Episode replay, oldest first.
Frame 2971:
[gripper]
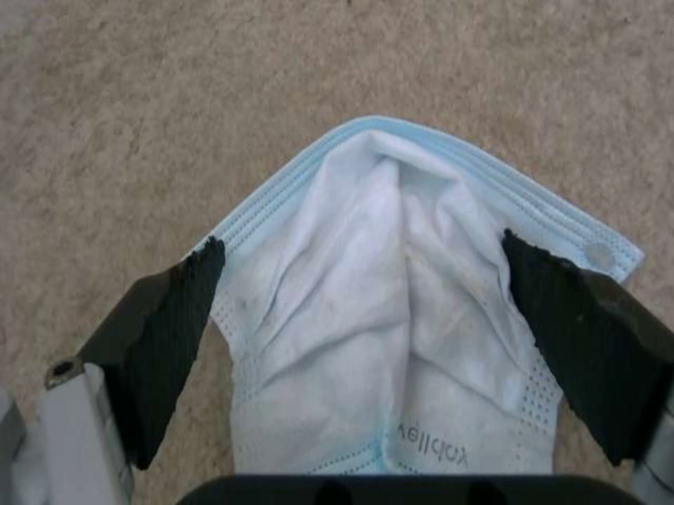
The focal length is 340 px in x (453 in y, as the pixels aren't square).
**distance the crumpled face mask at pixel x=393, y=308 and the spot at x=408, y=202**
3.3 centimetres.

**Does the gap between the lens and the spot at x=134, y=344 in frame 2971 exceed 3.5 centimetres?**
Yes.

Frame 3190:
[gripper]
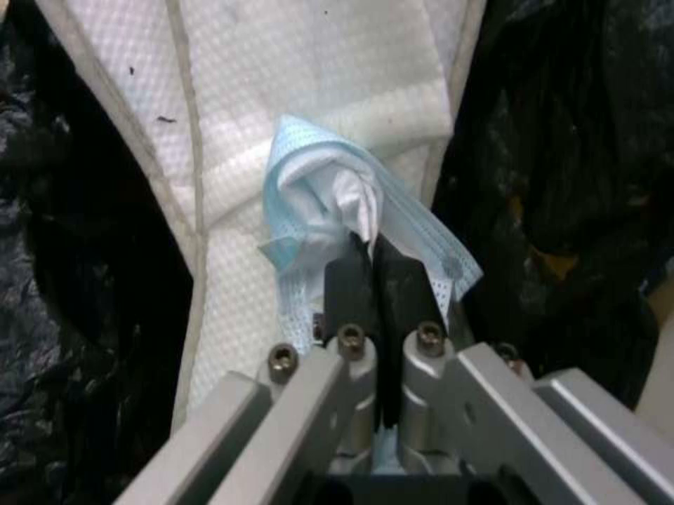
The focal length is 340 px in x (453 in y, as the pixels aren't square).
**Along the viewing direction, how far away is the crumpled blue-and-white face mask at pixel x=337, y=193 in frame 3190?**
12.5 centimetres.

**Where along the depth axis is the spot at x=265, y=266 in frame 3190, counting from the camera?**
14.7 centimetres.

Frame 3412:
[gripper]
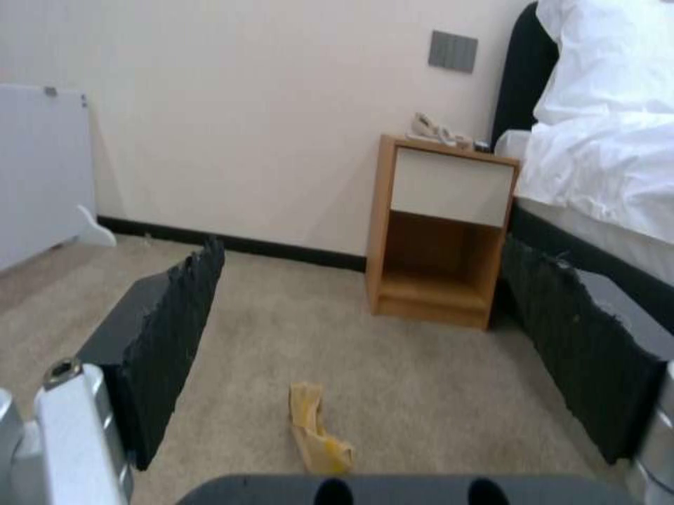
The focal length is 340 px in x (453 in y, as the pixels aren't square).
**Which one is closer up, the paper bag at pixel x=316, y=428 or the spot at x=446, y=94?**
The paper bag at pixel x=316, y=428.

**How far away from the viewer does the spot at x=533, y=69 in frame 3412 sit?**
117.2 centimetres.

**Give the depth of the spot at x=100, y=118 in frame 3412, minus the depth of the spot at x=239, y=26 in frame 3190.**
115.8 centimetres.

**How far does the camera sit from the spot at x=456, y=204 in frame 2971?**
12.7 centimetres.

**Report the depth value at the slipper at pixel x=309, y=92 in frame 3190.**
13.6 centimetres.

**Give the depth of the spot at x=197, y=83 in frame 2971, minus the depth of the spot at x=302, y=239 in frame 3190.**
4.6 centimetres.

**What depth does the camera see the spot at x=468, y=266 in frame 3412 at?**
127.0 centimetres.

